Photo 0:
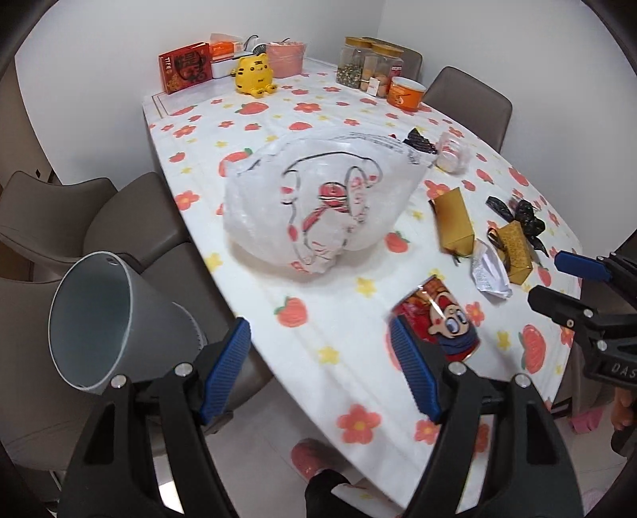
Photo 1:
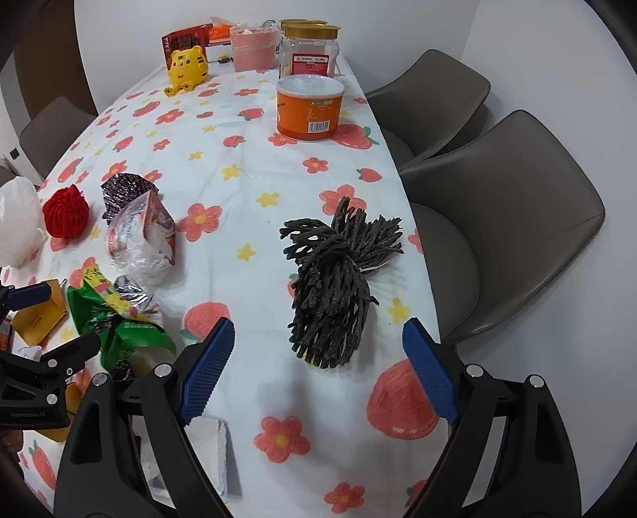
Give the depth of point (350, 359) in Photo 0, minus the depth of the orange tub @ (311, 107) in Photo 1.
-6.5 cm
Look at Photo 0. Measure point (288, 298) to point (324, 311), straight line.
4.3 cm
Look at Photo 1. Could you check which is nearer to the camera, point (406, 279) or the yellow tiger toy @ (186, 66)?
point (406, 279)
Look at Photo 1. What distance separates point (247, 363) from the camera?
19.6 cm
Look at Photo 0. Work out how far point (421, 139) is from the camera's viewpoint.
42.5 cm
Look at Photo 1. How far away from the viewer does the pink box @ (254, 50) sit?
49.0 cm
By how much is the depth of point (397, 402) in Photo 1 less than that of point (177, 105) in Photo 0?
36.4 cm
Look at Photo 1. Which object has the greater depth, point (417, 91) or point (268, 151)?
point (417, 91)
